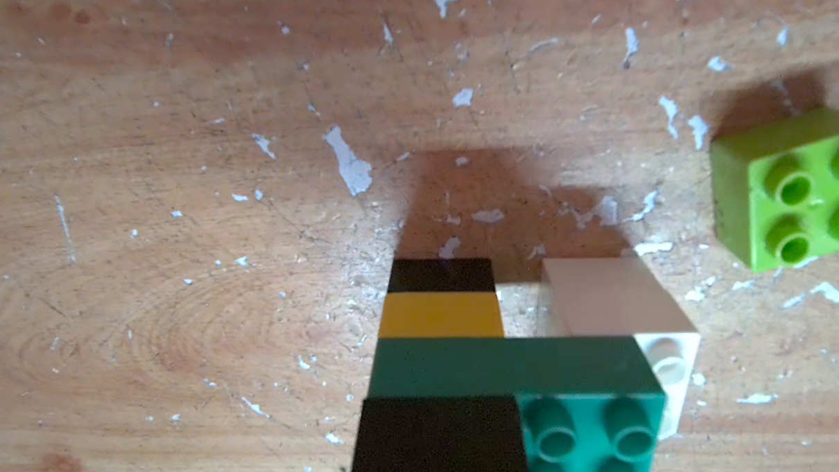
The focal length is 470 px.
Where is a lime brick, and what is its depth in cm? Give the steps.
Location: (797, 174)
Endpoints: (784, 121), (819, 255)
Size in pixels = √((819 - 784)² + (255 - 121)²) = 138 px
Real size ≈ 3.4 cm
Depth = focal length × real size / size in pixels = 470 × 3.4 / 138 = 11.6 cm
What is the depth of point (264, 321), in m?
0.15
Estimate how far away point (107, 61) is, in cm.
12.2
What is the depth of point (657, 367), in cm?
11.2
